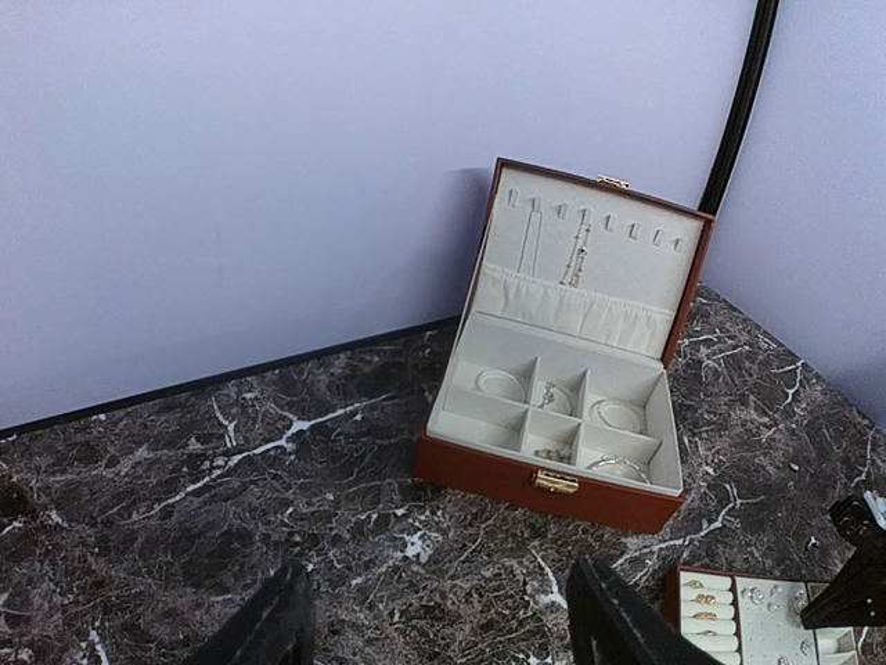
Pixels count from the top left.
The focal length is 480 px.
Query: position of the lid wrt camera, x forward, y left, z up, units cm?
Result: (47.0, -16.3, 7.7)
